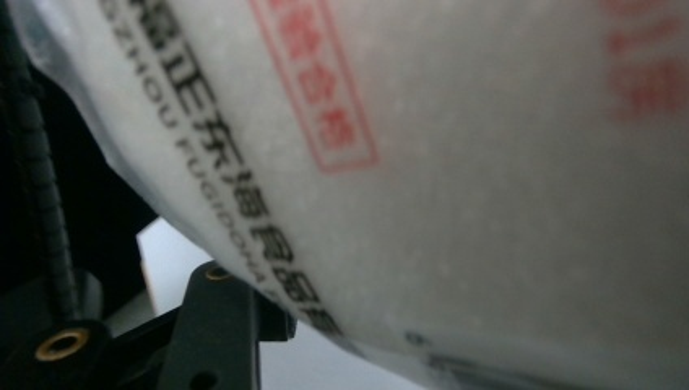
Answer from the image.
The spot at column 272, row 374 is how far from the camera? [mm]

Approx. 211 millimeters.

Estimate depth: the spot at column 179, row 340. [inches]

Approx. 2.5 inches.

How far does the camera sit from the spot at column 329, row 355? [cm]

Approx. 20.5 centimeters.

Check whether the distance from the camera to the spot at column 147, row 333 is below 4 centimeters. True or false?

False.

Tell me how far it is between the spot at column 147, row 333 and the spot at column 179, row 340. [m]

Approx. 0.013 meters.

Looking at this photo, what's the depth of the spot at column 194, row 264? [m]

Approx. 0.308 meters.

